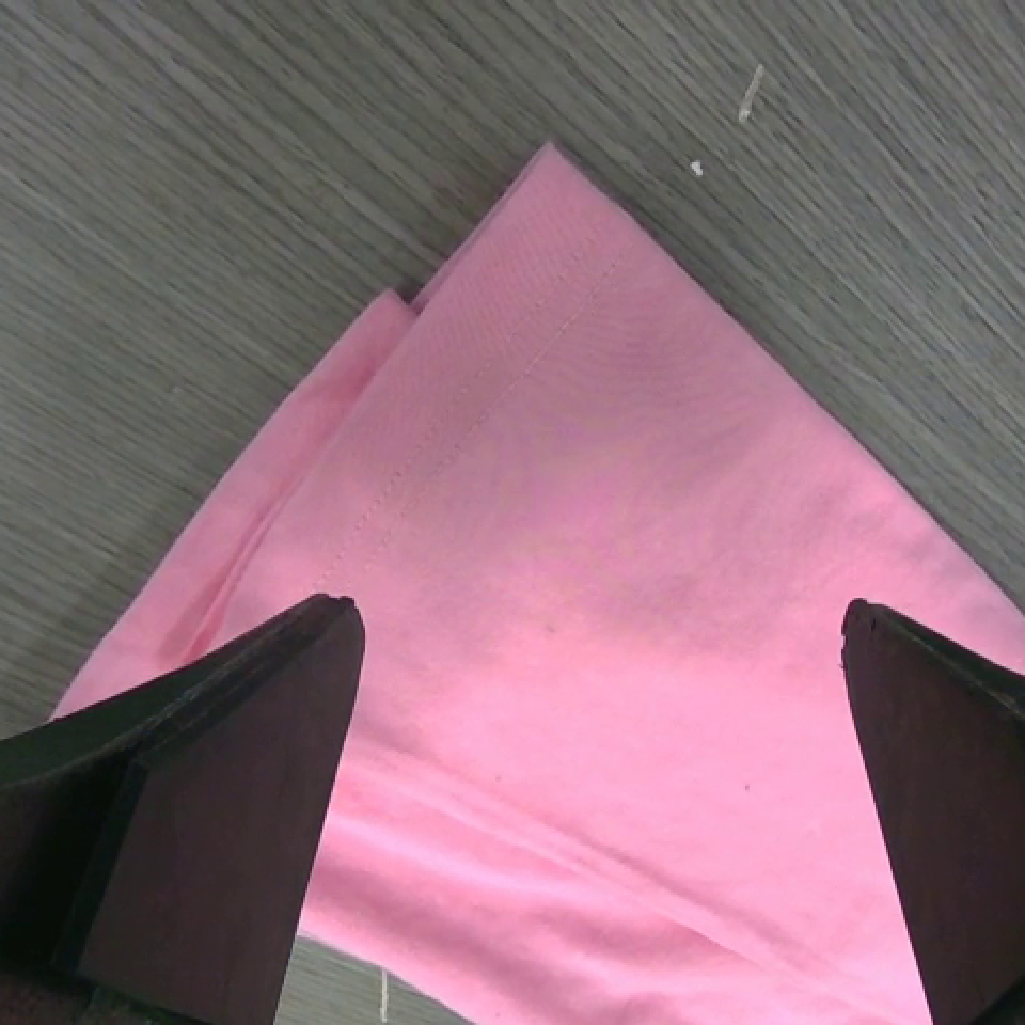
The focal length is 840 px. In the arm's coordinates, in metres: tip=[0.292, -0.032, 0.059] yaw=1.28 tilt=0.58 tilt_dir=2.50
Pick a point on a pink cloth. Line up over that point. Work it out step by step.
Pink cloth: pixel (601, 532)
Where the gripper would land: (558, 533)
Offset right in the picture ≈ 0.009 m
Offset up in the picture ≈ 0.000 m
Picture right, in the arm's axes = (cos(yaw), sin(yaw)) = (cos(1.28), sin(1.28)) = (0.287, 0.958)
Picture up, in the arm's axes = (-sin(yaw), cos(yaw)) = (-0.958, 0.287)
Move = offset right · picture right + offset up · picture up = 0.009 · (0.287, 0.958) + 0.000 · (-0.958, 0.287) = (0.003, 0.009) m
New position = tip + move = (0.292, -0.032) + (0.003, 0.009) = (0.295, -0.023) m
Length of the move = √(0.003² + 0.009²) = 0.009 m
Lined up already (within 0.02 m)? 0.009 < 0.02, so yes
